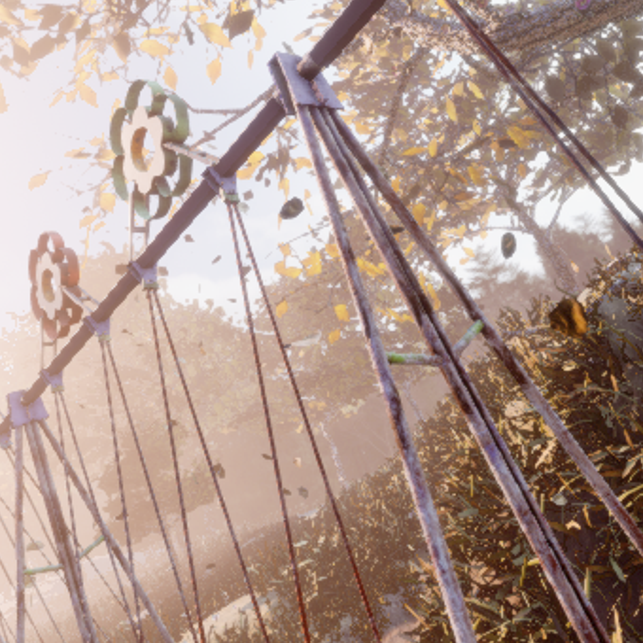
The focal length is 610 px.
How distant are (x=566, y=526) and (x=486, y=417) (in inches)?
265

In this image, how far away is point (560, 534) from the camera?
9577 mm

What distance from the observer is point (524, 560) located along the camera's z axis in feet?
29.1

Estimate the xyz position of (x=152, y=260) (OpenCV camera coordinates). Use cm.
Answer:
(-147, -56, 522)

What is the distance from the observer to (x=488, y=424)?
328cm

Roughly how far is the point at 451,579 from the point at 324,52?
2841 millimetres

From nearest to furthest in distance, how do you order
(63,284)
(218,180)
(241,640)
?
(218,180) < (63,284) < (241,640)

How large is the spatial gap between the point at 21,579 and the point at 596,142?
37.1 m

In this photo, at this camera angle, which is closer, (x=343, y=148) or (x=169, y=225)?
(x=343, y=148)

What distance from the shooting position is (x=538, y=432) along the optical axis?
10629mm

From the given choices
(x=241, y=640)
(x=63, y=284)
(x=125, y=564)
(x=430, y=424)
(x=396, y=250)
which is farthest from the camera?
(x=430, y=424)

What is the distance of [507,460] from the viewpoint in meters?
3.24

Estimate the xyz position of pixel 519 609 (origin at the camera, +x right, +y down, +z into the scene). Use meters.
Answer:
(2.84, 4.05, 9.46)

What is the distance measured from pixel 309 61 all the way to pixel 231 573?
90.7 ft

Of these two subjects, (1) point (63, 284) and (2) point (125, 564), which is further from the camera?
(2) point (125, 564)

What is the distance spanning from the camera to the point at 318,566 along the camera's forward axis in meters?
19.2

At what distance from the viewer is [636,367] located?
355 inches

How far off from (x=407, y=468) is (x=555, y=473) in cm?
782

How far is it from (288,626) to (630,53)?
1873 cm

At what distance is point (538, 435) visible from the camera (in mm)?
10680

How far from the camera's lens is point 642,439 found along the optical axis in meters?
8.90

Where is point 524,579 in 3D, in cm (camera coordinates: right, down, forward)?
(298, 369, 959)

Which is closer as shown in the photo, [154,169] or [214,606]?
[154,169]
